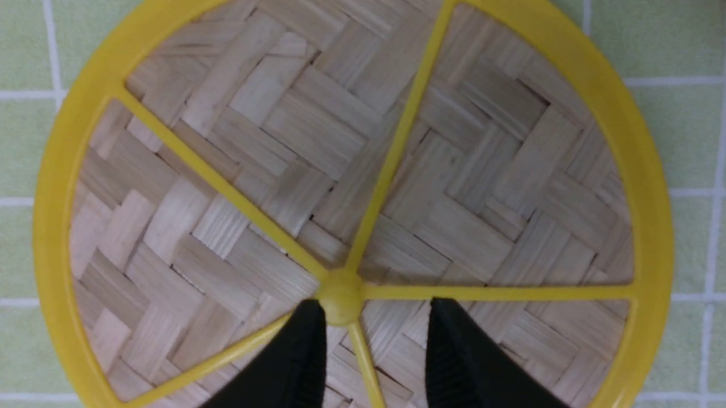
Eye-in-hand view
So how far away from us is pixel (x=80, y=102) in this picture, in cm? Just the number.
16.8
camera to pixel (x=527, y=128) distance pls
Answer in cm. Just the number.
15.8
Taking 10 centimetres as the threshold, is pixel (x=455, y=106) beyond it from the camera? (yes/no)
Yes
What's the depth to pixel (x=392, y=392), in cm? Just the number.
16.7
Determine the distance from pixel (x=527, y=128) to pixel (x=174, y=338). Answer in cm. Just the number.
13.2
Please tell me the depth of pixel (x=174, y=338) as seen from the camera. Answer in cm. Just the number.
17.0
Checking: how far is pixel (x=159, y=154) from my camera right now, in cm? Just the number.
16.3
Compute the depth of pixel (x=589, y=156) in camera coordinates. Answer in cm. Just the number.
16.1
